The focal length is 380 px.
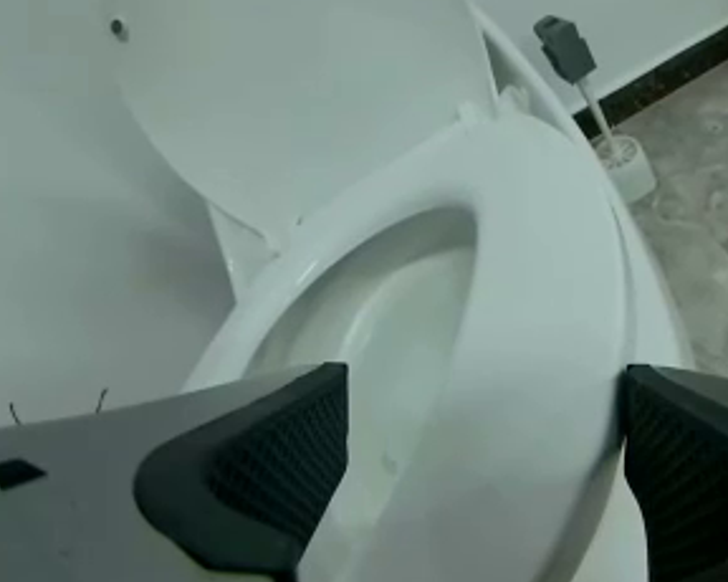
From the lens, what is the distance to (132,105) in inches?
15.30

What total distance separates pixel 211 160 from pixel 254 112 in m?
0.079

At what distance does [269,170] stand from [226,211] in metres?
0.078

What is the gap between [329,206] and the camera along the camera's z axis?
42.3 centimetres

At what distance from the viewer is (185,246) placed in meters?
0.958

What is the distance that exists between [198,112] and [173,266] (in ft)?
2.028

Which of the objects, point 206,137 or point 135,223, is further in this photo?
point 135,223

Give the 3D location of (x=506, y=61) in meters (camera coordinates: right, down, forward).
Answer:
(0.117, -0.198, 0.277)

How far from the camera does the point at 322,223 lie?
42.1 centimetres

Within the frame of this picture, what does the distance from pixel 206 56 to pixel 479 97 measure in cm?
27.9

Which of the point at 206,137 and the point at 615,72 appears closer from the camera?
the point at 206,137

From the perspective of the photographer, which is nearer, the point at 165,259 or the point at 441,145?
the point at 441,145

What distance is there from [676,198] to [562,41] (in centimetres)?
37.3

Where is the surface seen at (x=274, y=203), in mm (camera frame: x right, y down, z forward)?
(-105, -96, 447)

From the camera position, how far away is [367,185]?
39.0 cm

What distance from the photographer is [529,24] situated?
0.520 m

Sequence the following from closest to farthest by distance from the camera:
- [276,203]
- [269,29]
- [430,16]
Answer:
1. [430,16]
2. [269,29]
3. [276,203]

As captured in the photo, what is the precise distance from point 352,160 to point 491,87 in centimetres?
16.5

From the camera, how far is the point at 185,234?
0.959 meters

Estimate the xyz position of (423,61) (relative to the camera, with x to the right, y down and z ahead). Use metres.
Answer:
(0.045, -0.205, 0.304)

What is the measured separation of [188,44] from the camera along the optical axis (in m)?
0.340

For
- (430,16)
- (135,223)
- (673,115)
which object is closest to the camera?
(430,16)

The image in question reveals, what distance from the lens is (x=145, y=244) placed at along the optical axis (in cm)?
88.9
